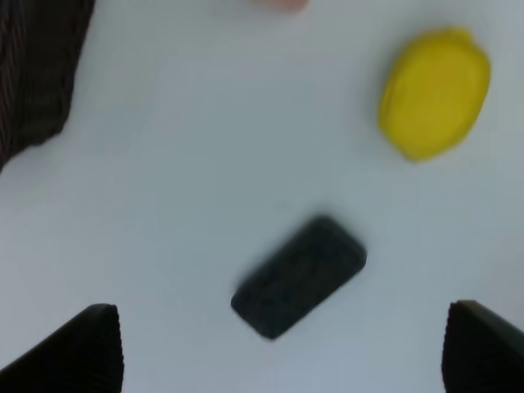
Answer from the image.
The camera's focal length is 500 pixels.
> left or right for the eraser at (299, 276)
Right, I think.
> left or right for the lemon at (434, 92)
Right, I think.
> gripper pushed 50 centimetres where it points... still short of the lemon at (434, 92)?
No
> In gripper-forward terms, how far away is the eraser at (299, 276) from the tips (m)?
The eraser at (299, 276) is 0.223 metres ahead.
